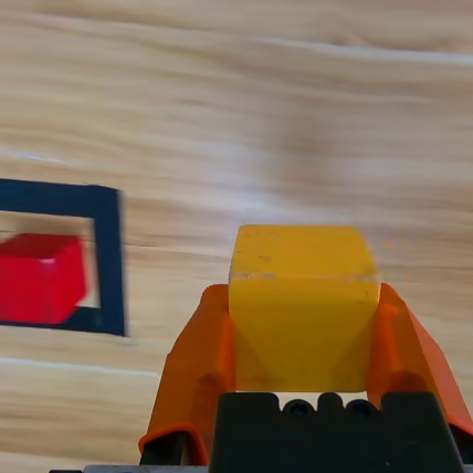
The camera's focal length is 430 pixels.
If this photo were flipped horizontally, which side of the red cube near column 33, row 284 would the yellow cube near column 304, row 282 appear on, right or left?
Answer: left
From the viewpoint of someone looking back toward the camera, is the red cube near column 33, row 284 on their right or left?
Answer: right
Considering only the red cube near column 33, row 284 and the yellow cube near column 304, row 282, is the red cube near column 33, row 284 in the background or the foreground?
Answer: the background
